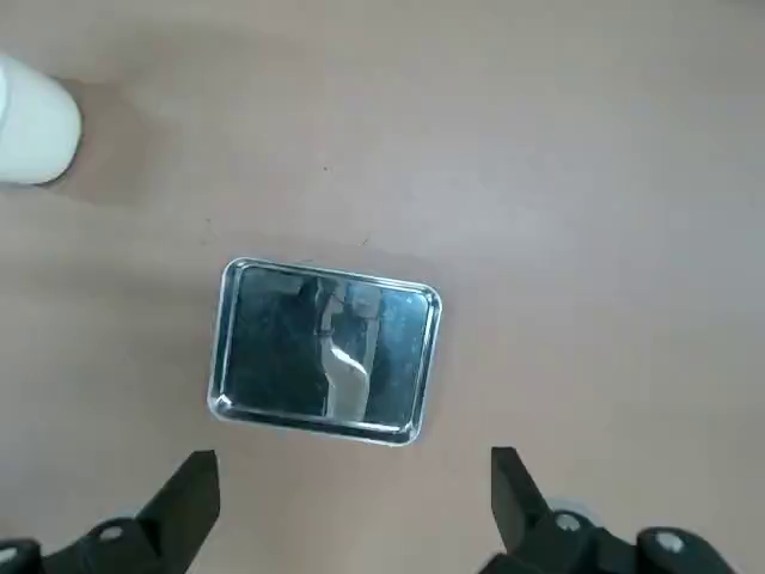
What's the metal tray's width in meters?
about 0.269 m
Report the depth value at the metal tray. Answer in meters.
about 0.575 m
